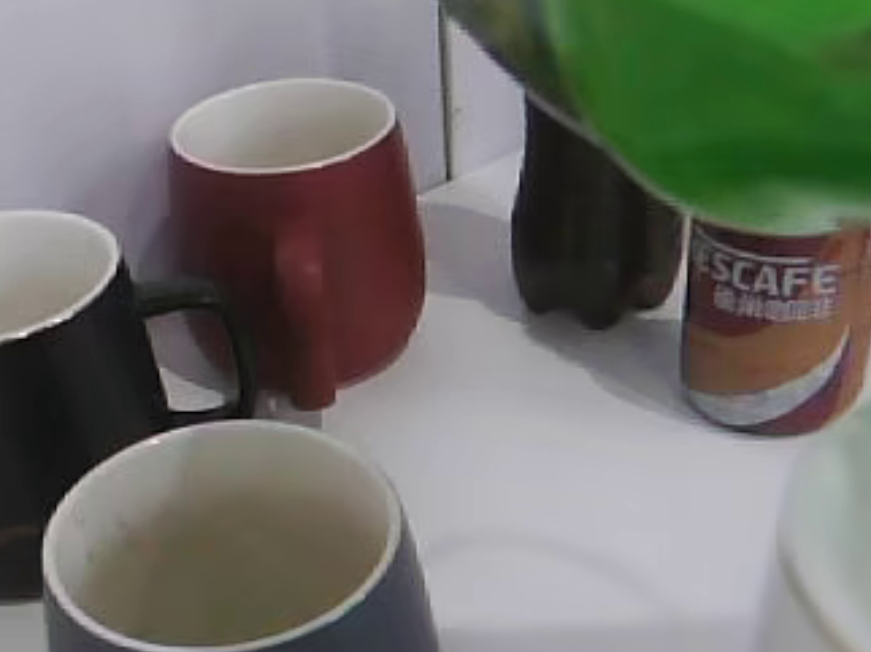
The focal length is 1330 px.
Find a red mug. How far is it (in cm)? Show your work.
Position in the image: (290, 185)
Edges: (186, 265), (417, 222)
Size in the image = √((417 - 186)² + (265 - 222)²) = 235 px
True size ≈ 8.3 cm
Distance = focal length × true size / size in the image = 1330 × 8.3 / 235 = 47.0 cm
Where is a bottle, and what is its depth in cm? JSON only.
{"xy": [599, 244], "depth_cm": 47.7}
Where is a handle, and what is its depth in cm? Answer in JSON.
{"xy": [171, 293], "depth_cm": 40.4}
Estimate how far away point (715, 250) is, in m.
0.41
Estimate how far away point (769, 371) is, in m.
0.42
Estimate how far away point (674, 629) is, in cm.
37.0
